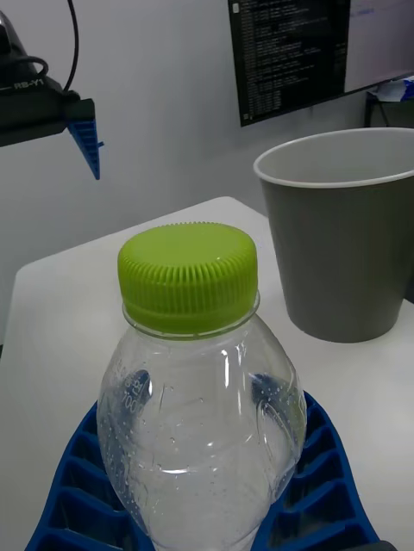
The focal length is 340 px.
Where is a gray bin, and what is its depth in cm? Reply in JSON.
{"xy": [342, 226], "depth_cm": 33.8}
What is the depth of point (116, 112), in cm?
153.0
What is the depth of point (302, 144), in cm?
46.9
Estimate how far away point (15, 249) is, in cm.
159.9
